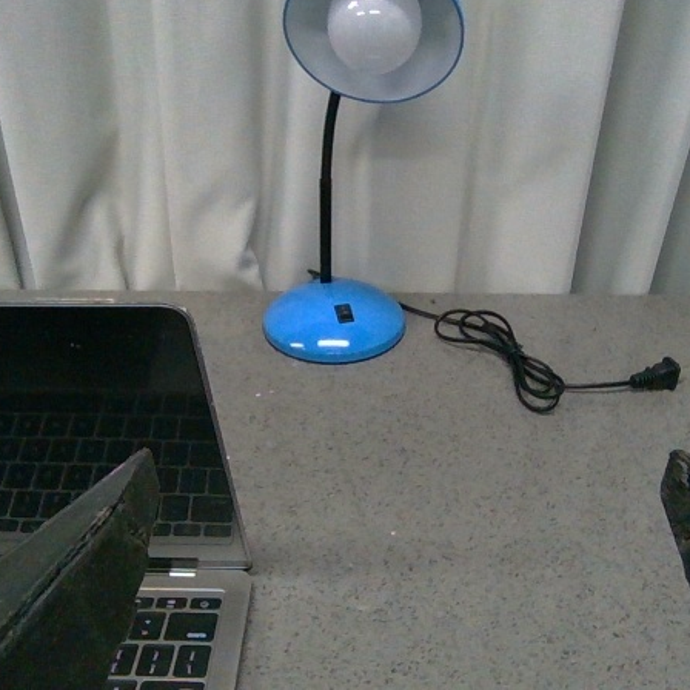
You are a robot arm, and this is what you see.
The gap between the jaw tips and the blue lamp is about 340 millimeters.
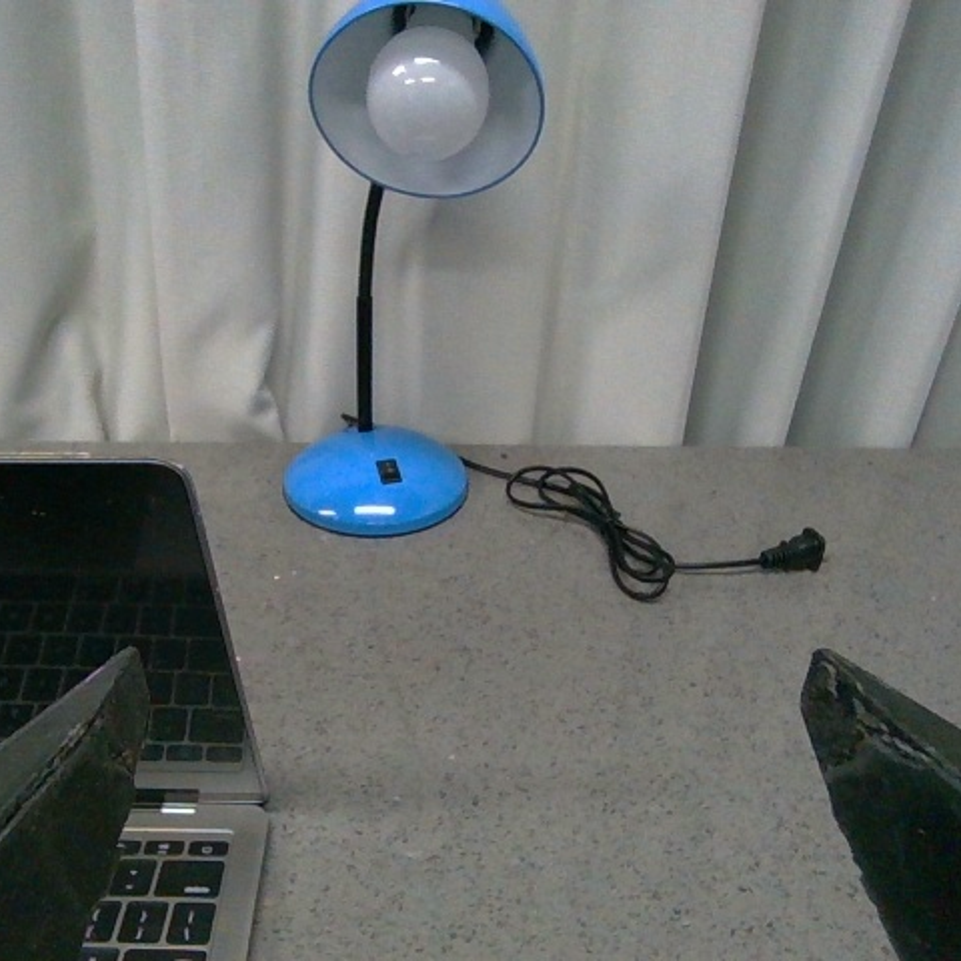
The gap between the jaw tips and the blue lamp is about 340 millimeters.
